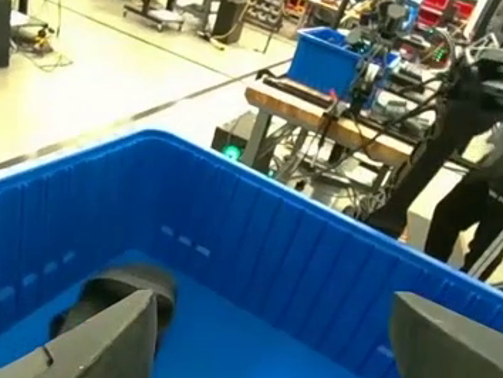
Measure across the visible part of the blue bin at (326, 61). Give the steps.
Real size ~ 27.8 cm
Opposite edges: (296, 51), (356, 69)
Apparent size = sqrt((356 - 296)**2 + (69 - 51)**2) = 63 px
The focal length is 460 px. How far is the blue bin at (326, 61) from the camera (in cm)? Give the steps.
Depth = focal length * real size / apparent size = 460 * 27.8 / 63 = 203.0 cm
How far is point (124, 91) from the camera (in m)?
3.702
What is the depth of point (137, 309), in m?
0.092
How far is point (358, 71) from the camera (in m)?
1.854
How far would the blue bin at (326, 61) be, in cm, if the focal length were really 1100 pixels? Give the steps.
Depth = focal length * real size / apparent size = 1100 * 27.8 / 63 = 485.4 cm
